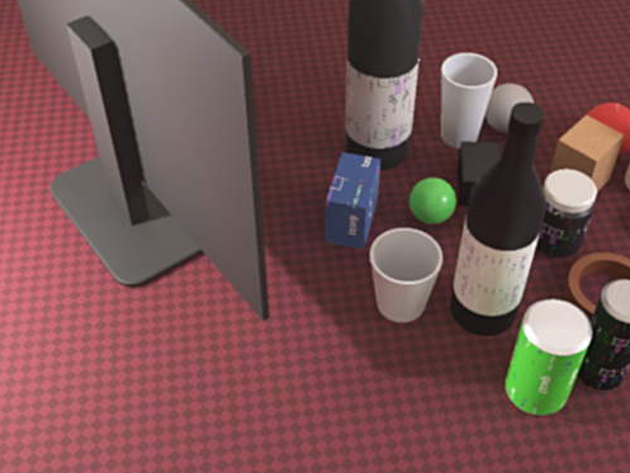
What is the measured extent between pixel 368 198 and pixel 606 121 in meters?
0.349

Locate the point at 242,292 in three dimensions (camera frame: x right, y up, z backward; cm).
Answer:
(-7.6, -5.9, -95.3)

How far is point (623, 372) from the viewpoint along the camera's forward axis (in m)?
0.940

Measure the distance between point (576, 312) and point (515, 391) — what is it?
0.371ft

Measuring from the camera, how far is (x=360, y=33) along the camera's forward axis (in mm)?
1034

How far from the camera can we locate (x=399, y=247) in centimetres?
102.1

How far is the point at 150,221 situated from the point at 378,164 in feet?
0.954

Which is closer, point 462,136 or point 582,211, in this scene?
point 582,211

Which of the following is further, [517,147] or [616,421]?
[616,421]

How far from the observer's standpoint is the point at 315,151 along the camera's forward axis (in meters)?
1.210

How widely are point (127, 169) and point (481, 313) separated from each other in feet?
1.429

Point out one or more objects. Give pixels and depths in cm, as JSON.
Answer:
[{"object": "box", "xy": [588, 150], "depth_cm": 109.4}, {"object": "bottle", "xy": [383, 57], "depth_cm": 104.5}, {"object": "can", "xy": [616, 334], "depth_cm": 88.7}, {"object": "cup", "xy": [405, 264], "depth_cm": 103.7}]

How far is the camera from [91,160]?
118.6 cm

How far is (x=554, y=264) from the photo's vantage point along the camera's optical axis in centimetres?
108.2

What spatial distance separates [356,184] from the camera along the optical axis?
3.496ft

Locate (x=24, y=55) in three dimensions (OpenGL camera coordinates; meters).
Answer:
(-0.436, 0.272, -1.347)

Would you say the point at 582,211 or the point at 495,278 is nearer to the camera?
the point at 495,278

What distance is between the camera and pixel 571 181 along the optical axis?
1037mm
